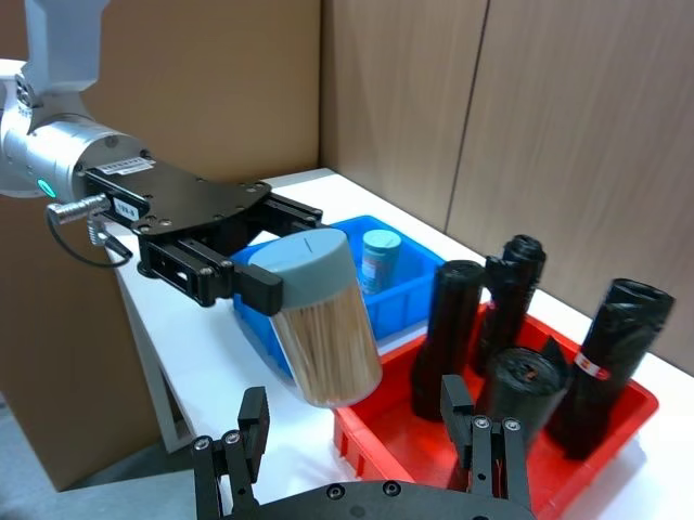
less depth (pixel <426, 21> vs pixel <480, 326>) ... Pixel <480, 326>.
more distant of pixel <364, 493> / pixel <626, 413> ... Pixel <626, 413>.
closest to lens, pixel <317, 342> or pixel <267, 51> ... Pixel <317, 342>.
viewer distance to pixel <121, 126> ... 0.719 metres.
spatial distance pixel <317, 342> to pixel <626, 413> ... 0.335 metres.
